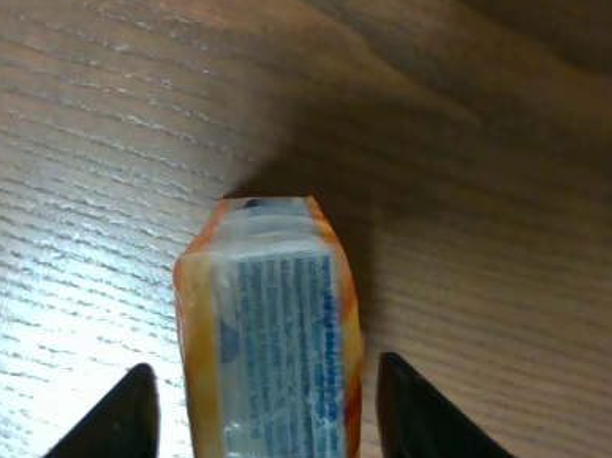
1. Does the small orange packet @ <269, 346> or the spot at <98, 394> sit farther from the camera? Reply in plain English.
Looking at the small orange packet @ <269, 346> and the spot at <98, 394>, the one further back is the spot at <98, 394>.
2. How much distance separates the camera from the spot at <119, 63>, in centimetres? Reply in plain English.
Looking through the camera, the spot at <119, 63> is about 11.8 centimetres away.
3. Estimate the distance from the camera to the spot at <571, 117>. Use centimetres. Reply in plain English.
Along the camera's viewing axis, the spot at <571, 117> is 13.2 centimetres out.
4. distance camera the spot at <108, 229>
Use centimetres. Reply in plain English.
The range from the camera to the spot at <108, 229> is 12.5 centimetres.
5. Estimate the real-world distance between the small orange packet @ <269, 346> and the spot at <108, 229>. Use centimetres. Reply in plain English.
The distance of the small orange packet @ <269, 346> from the spot at <108, 229> is about 6.8 centimetres.
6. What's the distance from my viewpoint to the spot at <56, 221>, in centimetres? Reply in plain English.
The distance from the camera to the spot at <56, 221> comes out to 12.4 centimetres.
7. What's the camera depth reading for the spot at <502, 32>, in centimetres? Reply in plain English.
From where the picture was taken, the spot at <502, 32> is about 12.6 centimetres away.
